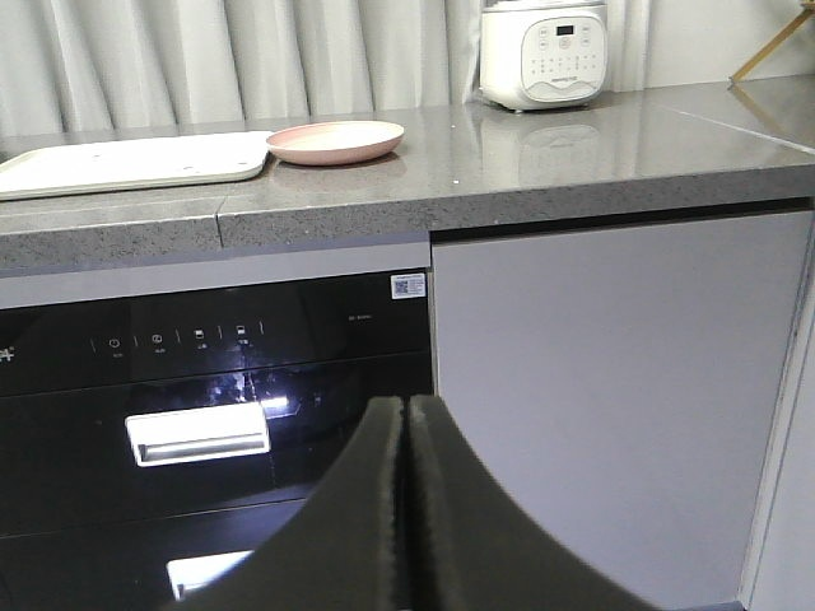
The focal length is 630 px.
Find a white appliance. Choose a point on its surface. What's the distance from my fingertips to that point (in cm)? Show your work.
Where the fingertips would meet: pixel (405, 444), depth ~ 12.0 cm
White appliance: pixel (544, 47), depth ~ 104.3 cm
Ahead = object depth - fingertip depth = 104.3 - 12.0 = 92.3 cm
Right of the fingertips ~ 22.9 cm
Down from the fingertips ~ -42.5 cm
Total distance = sqrt(ahead**2 + right**2 + down**2) = sqrt(92.3**2 + 22.9**2 + (-42.5)**2) = 104.2 cm
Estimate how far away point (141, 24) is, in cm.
116.2
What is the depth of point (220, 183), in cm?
78.7
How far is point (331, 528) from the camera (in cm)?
7.4
